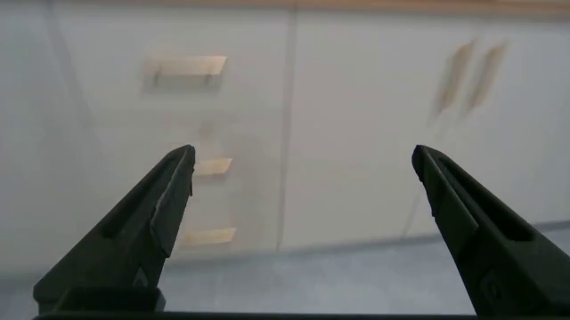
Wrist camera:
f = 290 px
I want to know how far the spot at pixel (68, 36) is from the camera. Give it in centimetres. Digits only.
=> 48.9
Find the depth of the spot at pixel (344, 301). Give it in centimetres. Digits only.
=> 87.3
How far is the spot at pixel (271, 247) from me, looking through this camera? Give it in centimetres. Digits only.
=> 90.0
Depth of the spot at pixel (211, 284) from the viewer? Give it in centimetres. Digits only.
=> 88.9
I need to know which is nearer the camera, the spot at pixel (285, 28) or the spot at pixel (112, 199).
=> spot at pixel (285, 28)
